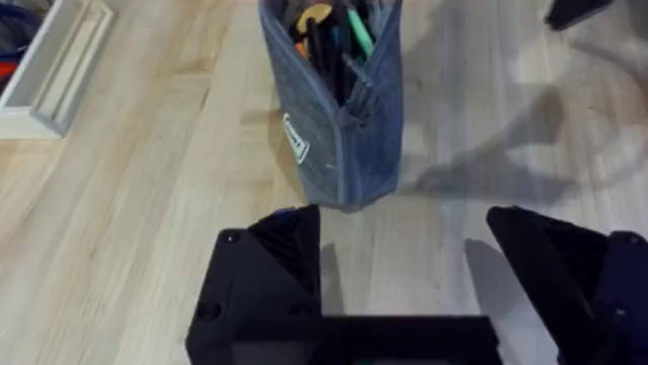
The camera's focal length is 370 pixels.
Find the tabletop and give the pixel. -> (132, 233)
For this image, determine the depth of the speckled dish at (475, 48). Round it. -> I don't see a speckled dish.
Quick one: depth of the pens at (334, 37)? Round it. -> 33 cm
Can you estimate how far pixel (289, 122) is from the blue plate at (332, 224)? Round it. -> I'd need a view that shows the blue plate, and this one doesn't.
